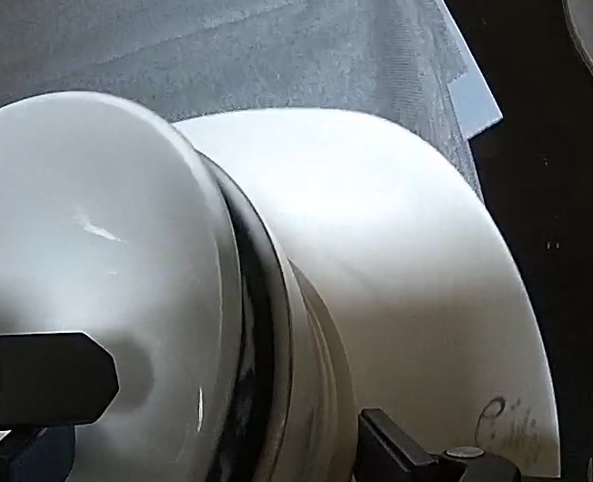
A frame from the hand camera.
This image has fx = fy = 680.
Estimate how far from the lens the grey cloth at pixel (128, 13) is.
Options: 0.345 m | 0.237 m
0.345 m
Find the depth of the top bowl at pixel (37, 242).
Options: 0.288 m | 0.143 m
0.143 m
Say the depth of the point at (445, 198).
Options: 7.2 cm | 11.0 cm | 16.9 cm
16.9 cm
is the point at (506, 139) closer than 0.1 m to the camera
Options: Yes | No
No
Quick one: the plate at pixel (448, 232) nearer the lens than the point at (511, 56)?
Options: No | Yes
Yes
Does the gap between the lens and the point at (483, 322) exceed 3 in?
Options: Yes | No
Yes
